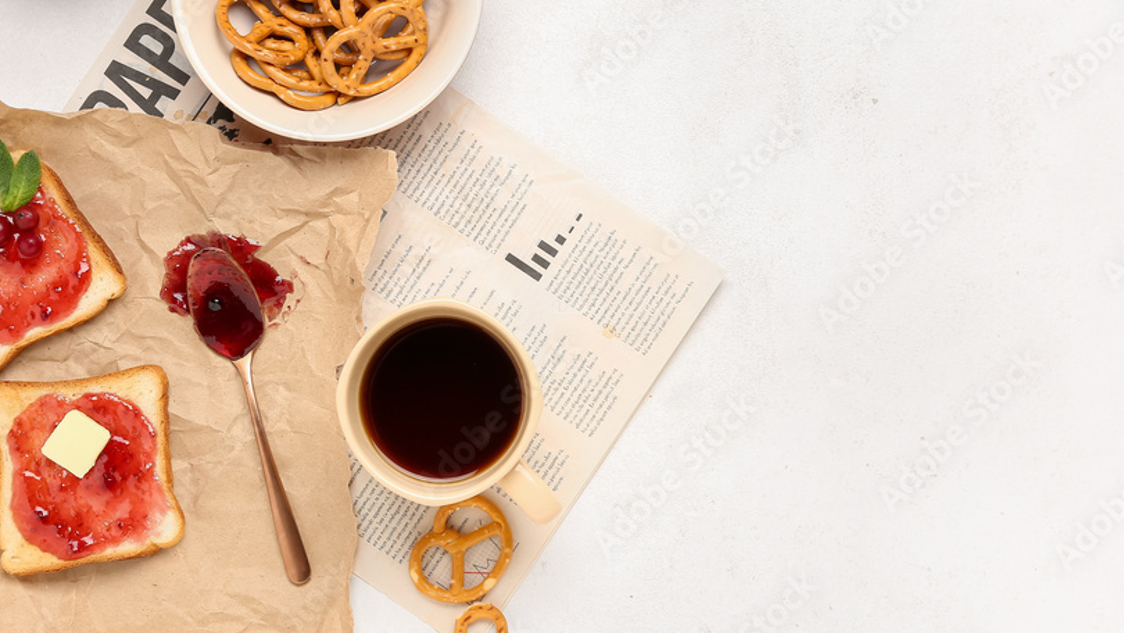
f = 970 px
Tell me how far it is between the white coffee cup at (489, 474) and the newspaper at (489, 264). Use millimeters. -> 116 mm.
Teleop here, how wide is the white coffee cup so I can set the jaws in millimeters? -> 86 mm.
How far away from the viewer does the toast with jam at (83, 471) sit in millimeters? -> 466 mm.
